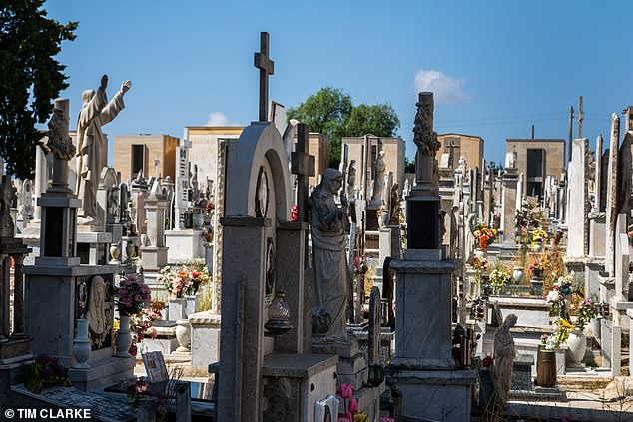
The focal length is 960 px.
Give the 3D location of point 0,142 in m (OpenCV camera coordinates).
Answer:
(-8.40, -1.83, 25.52)

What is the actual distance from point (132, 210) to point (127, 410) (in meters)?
26.6

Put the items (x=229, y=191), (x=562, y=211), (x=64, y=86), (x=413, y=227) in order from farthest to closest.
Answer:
(x=562, y=211) → (x=64, y=86) → (x=413, y=227) → (x=229, y=191)

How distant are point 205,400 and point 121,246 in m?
14.3

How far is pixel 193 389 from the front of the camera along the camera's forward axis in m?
9.45

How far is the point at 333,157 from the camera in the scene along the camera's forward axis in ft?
229

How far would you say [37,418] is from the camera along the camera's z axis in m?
8.20

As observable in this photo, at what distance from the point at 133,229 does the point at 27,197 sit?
531 centimetres

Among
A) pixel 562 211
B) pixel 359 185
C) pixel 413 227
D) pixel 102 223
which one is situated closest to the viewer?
pixel 413 227

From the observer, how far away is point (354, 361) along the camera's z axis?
8391 mm

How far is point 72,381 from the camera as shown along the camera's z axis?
970 cm

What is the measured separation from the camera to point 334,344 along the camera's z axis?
329 inches

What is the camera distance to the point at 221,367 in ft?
20.4

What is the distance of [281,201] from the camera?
7.29m

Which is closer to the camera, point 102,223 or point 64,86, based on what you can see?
point 102,223

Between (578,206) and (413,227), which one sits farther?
(578,206)

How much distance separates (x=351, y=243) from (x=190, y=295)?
2.93 metres

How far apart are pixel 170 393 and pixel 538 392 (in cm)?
575

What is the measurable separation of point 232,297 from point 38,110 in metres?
21.7

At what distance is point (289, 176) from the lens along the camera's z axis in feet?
24.1

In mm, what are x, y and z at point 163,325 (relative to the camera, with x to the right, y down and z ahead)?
(-2428, 1819, 15211)

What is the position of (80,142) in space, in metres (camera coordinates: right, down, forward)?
(-3.00, -0.88, 12.20)
